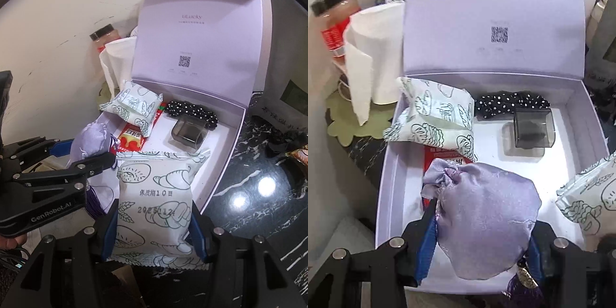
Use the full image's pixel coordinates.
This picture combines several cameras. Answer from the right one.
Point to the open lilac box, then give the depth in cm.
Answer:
(588, 115), 22.0 cm

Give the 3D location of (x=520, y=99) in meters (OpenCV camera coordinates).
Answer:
(0.080, -0.074, 0.260)

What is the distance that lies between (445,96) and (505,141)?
10.1cm

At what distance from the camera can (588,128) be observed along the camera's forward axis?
21.9cm

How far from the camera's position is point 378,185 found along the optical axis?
256 millimetres

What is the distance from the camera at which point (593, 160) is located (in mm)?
209

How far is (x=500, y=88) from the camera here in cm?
25.7

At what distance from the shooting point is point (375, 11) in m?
0.183

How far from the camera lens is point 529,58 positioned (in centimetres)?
22.8

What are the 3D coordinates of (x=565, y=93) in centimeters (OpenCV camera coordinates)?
(14.8, -8.7, 25.2)

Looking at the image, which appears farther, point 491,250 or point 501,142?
point 501,142

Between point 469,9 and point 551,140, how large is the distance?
19.5cm

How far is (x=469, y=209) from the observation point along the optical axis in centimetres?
9.5

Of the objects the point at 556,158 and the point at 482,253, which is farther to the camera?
the point at 556,158

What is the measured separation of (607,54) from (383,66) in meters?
0.338

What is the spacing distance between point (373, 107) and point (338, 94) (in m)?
0.105

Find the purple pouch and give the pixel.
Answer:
(485, 219)

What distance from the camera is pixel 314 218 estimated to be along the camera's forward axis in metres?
0.420

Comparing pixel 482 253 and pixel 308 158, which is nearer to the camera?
pixel 482 253
